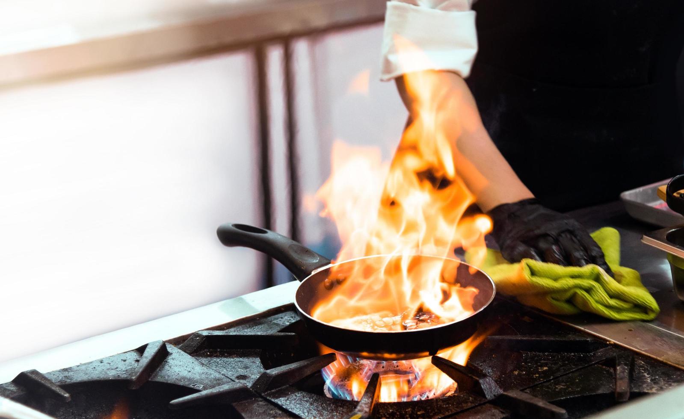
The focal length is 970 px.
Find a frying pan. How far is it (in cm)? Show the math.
Location: (321, 288)
Endpoints: (217, 233), (467, 337)
Span in the image = √((467 − 217)² + (337 − 233)²) = 271 px
Actual span ≈ 33.0 cm
Depth = focal length × actual span / span in the image = 970 × 33.0 / 271 = 118.1 cm
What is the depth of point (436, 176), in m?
1.59
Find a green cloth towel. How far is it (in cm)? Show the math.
Location: (575, 284)
Endpoints: (466, 260), (652, 296)
Span in the image = √((652 − 466)² + (296 − 260)²) = 189 px
Actual span ≈ 23.3 cm
Depth = focal length × actual span / span in the image = 970 × 23.3 / 189 = 119.6 cm
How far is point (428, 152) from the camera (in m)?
1.58
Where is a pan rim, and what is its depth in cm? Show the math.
Location: (395, 331)
Endpoints: (294, 299), (495, 291)
Span in the image = √((495 − 294)² + (299 − 291)²) = 201 px
Actual span ≈ 24.0 cm
Depth = focal length × actual span / span in the image = 970 × 24.0 / 201 = 115.8 cm
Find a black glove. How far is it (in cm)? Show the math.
Location: (543, 235)
Endpoints: (488, 213), (611, 272)
Span in the image = √((611 − 488)² + (272 − 213)²) = 136 px
Actual span ≈ 18.4 cm
Depth = focal length × actual span / span in the image = 970 × 18.4 / 136 = 131.2 cm
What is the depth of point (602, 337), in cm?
114.4
